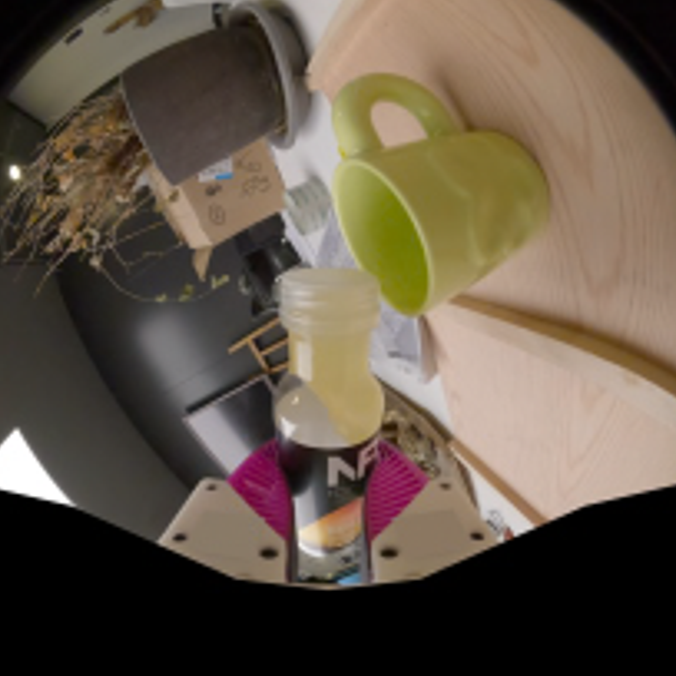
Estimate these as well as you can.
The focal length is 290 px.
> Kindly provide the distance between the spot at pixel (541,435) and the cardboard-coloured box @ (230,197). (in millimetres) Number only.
687
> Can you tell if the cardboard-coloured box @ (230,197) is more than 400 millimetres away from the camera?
Yes.
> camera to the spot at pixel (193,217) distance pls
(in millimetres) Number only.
552
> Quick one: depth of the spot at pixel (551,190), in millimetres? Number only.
104
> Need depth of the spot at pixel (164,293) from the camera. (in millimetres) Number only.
2094
